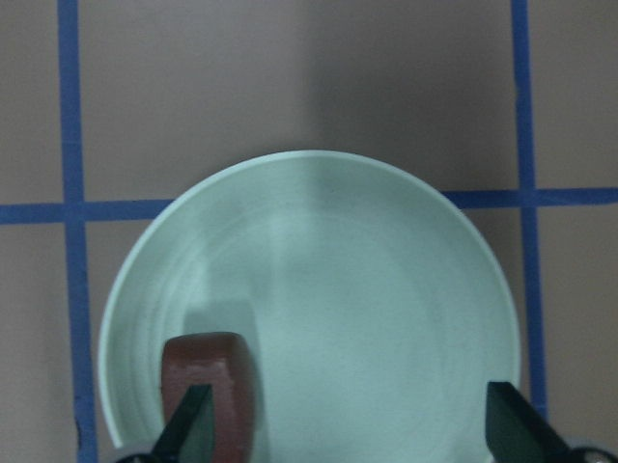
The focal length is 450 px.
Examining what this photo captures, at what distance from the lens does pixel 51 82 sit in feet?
0.724

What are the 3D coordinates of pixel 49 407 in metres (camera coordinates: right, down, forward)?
(-0.131, 0.088, 0.221)

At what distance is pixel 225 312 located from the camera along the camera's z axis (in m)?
0.225

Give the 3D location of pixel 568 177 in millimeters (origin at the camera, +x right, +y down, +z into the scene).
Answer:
(144, -30, 252)

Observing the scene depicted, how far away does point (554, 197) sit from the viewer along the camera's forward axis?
251 mm

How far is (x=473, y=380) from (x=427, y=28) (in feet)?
0.618

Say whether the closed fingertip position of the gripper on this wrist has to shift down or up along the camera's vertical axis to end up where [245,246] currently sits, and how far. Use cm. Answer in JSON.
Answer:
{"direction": "up", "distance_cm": 5.0}

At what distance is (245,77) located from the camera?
231 millimetres

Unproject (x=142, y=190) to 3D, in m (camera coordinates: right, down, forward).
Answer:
(-0.086, -0.020, 0.225)

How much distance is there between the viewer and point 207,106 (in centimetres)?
22.9

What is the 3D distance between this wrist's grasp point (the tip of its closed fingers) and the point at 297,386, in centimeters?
7.5

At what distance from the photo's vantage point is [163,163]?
0.743ft

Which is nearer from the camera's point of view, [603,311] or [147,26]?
[147,26]

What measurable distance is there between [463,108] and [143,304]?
0.195 meters

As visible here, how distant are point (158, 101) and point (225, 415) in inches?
6.06

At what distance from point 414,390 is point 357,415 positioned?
0.033 metres

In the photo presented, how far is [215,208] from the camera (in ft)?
0.706

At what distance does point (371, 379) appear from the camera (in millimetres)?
234

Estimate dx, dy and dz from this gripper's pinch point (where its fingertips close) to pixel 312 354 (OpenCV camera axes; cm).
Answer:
(-1.2, 0.6, 7.0)

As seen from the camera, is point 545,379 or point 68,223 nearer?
point 68,223

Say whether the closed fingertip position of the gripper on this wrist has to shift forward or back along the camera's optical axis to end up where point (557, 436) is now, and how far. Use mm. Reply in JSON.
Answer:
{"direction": "back", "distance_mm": 49}

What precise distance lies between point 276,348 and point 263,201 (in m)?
0.076

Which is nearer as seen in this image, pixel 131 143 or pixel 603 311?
pixel 131 143

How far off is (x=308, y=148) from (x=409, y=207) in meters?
0.061

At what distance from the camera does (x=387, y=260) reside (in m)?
0.235
